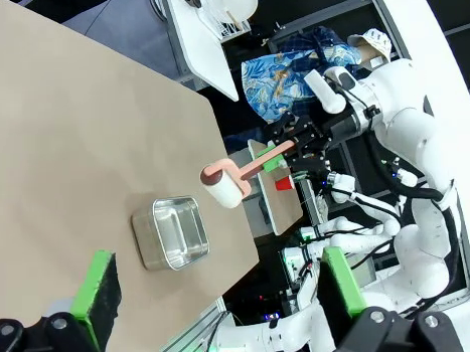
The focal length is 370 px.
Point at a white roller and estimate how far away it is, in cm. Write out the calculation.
Pixel: (225, 191)
Edge pixels: (215, 199), (235, 184)
Size in pixels = sqrt((235 - 215)^2 + (199 - 184)^2) = 25 px
Actual size ≈ 4.4 cm
Distance = focal length * actual size / size in pixels = 370 * 4.4 / 25 = 65.1 cm
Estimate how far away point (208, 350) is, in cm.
94.4
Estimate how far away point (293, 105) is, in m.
1.983
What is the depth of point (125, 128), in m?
0.703
